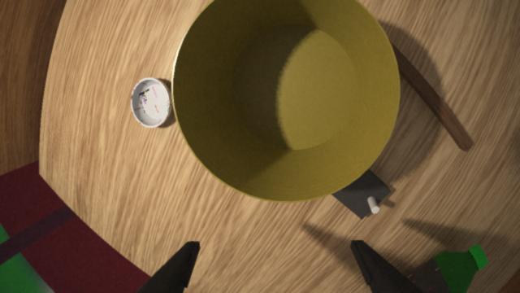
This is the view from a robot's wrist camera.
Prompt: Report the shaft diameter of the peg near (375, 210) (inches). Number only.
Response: 0.3

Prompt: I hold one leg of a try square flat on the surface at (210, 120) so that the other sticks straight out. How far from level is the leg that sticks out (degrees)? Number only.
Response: 5

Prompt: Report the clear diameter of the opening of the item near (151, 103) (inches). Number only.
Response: 1.9

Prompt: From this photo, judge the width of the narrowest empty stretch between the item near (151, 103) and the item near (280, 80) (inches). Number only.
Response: 2.3

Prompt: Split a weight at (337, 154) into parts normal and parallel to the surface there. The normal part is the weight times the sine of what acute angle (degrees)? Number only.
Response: 6

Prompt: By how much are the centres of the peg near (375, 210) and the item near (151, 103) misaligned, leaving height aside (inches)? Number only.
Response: 9.4

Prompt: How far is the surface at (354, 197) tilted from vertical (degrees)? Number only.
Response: 90

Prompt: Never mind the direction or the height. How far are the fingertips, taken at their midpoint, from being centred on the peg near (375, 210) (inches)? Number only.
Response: 3.1

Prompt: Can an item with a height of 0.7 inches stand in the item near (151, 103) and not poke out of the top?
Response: No.

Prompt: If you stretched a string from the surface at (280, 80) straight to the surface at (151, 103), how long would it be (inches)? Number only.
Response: 5.6

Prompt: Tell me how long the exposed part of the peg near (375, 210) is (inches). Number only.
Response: 0.8

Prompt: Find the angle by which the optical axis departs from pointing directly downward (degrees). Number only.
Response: 19

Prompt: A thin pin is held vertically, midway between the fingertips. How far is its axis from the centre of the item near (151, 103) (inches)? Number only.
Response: 6.6

